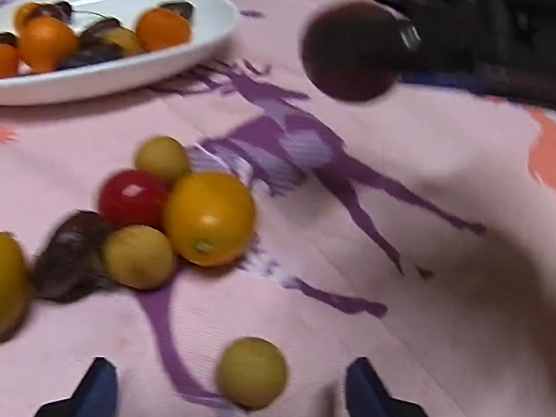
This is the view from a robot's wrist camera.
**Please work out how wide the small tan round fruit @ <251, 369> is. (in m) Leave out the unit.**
0.022

